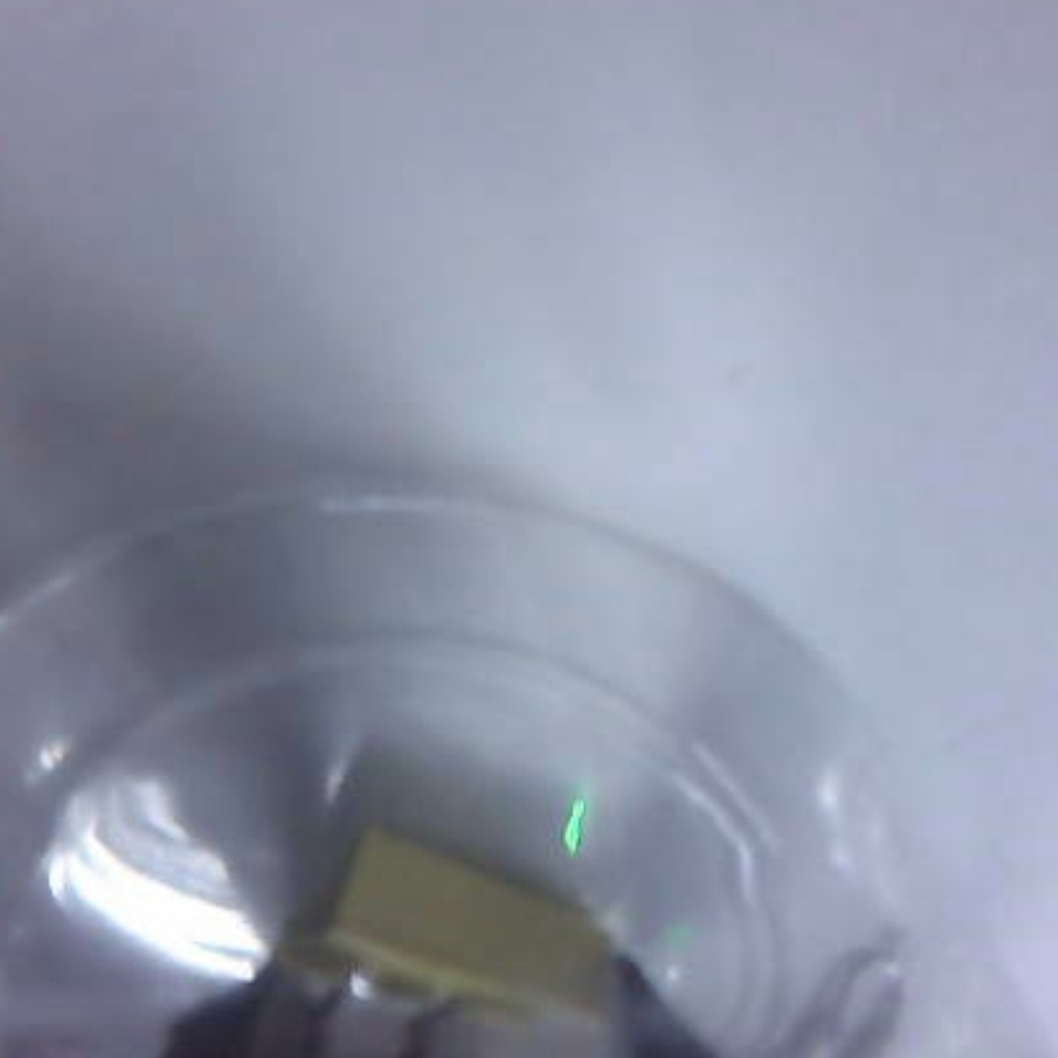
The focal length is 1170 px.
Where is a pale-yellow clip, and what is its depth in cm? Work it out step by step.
Position in the image: (473, 924)
Edges: (344, 886), (609, 992)
Span in pixels = sqrt((609 - 344)**2 + (992 - 886)**2) = 285 px
Physical span ~ 2.6 cm
Depth = focal length * physical span / span in pixels = 1170 * 2.6 / 285 = 10.7 cm
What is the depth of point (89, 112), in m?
0.076
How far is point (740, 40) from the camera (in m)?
0.077
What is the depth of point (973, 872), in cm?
10.6
